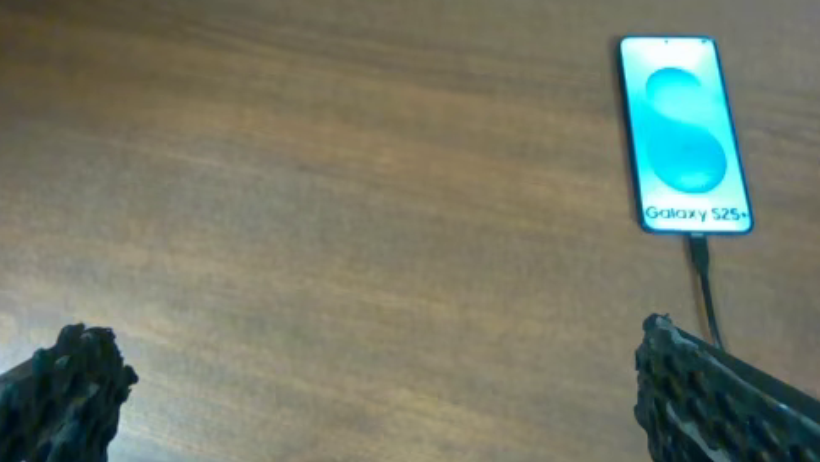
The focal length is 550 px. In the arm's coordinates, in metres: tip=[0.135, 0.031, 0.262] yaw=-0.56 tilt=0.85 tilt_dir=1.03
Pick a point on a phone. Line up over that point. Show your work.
Phone: pixel (682, 134)
Going straight down, the gripper lands at: (392, 378)
Offset right in the image ≈ 0.213 m
Offset up in the image ≈ 0.167 m
Image right, in the arm's axes = (cos(yaw), sin(yaw)) = (cos(-0.56), sin(-0.56)) = (0.847, -0.531)
Image up, in the arm's axes = (-sin(yaw), cos(yaw)) = (0.531, 0.847)
Move = offset right × image right + offset up × image up = 0.213 × (0.847, -0.531) + 0.167 × (0.531, 0.847) = (0.269, 0.028) m
New position = tip + move = (0.135, 0.031) + (0.269, 0.028) = (0.404, 0.059) m
Distance to move = √(0.269² + 0.028²) = 0.270 m
Lined up before the move (within 0.02 m)? 0.270 ≥ 0.02, so no
